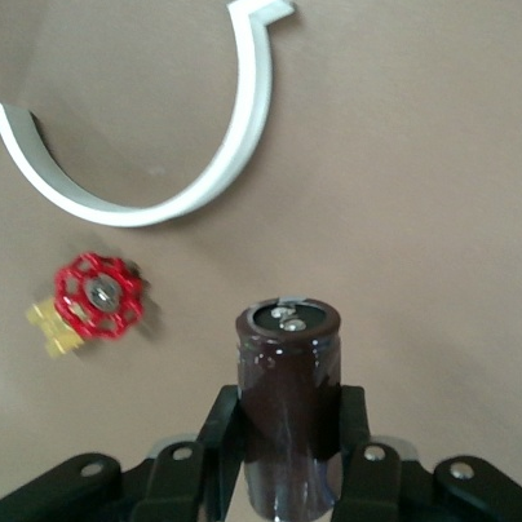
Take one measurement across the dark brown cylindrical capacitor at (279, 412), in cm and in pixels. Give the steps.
True span ≈ 2.8 cm
Endpoints: (243, 412), (339, 412)
Apparent span = 339 - 243 = 96 px
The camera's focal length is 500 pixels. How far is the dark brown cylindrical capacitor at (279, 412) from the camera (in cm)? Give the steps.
Depth = focal length × true span / apparent span = 500 × 2.8 / 96 = 14.6 cm
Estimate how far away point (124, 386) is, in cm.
32.6
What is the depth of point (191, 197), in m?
0.267
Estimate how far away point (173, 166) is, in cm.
29.0
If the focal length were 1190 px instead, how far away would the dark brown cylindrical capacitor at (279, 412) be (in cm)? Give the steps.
Depth = focal length × true span / apparent span = 1190 × 2.8 / 96 = 34.7 cm
